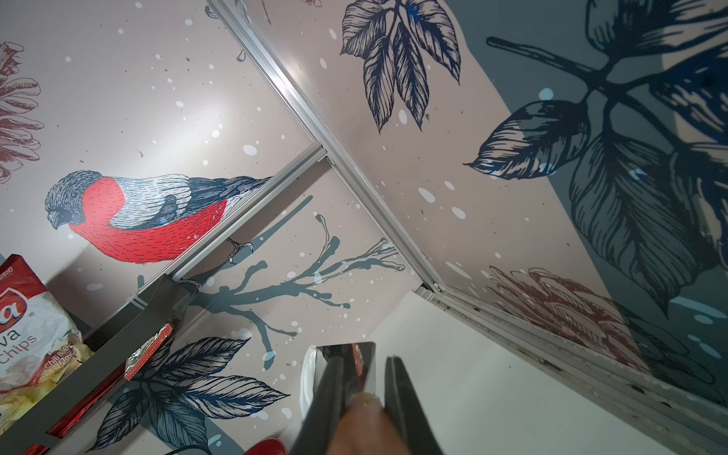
Q1. Between the spot at pixel 542,220 and the spot at pixel 345,432, how far is it?
1) 14.8 cm
2) 29.1 cm
A1. 2

Q2. I'd like the distance from the camera to the spot at pixel 345,432.
1) 4.2 cm
2) 6.3 cm
3) 14.0 cm
4) 9.4 cm
A2. 2

Q3. Out of the spot at pixel 375,234 and the spot at pixel 542,220, which is closer in?
1) the spot at pixel 375,234
2) the spot at pixel 542,220
A3. 2

Q4. what's the real distance the spot at pixel 104,282 to the spot at pixel 571,34
1) 75.8 cm
2) 265.0 cm
3) 141.7 cm
4) 495.7 cm
A4. 1

Q5. What distance is the spot at pixel 571,34 from the camera at?
1) 7.4 cm
2) 15.6 cm
3) 3.5 cm
A5. 2

Q6. what depth is the spot at pixel 104,282 at
1) 50.2 cm
2) 167.0 cm
3) 91.5 cm
A6. 1

Q7. What's the z-distance of the spot at pixel 86,313 from the camera?
1) 49.4 cm
2) 27.3 cm
A7. 1

Q8. Distance of the spot at pixel 183,408 from the lens?
1) 55.4 cm
2) 243.6 cm
3) 116.2 cm
A8. 1

